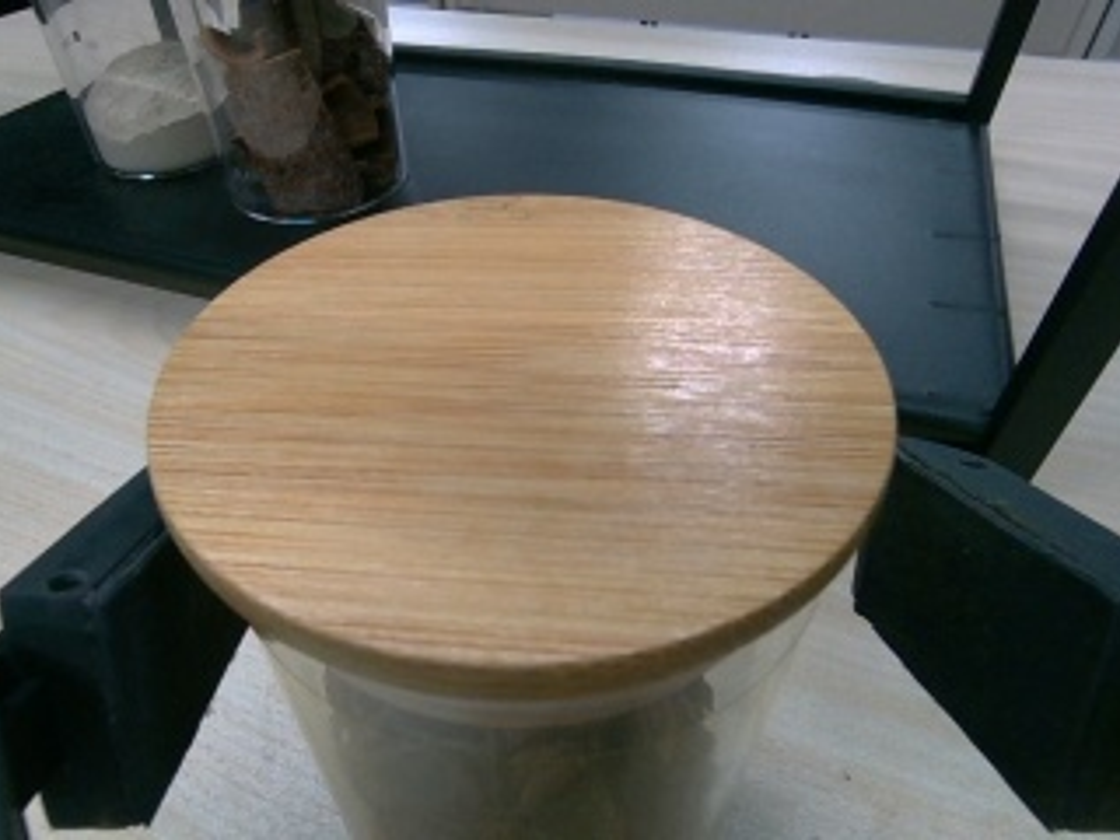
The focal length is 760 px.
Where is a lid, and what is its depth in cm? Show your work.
Location: (523, 421)
Edge pixels: (152, 448), (890, 448)
Size in the image = 890 - 152 = 738 px
True size ≈ 6.1 cm
Depth = focal length × true size / size in the image = 760 × 6.1 / 738 = 6.3 cm
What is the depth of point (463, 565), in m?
0.054
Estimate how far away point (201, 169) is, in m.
0.286
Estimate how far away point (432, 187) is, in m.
0.266
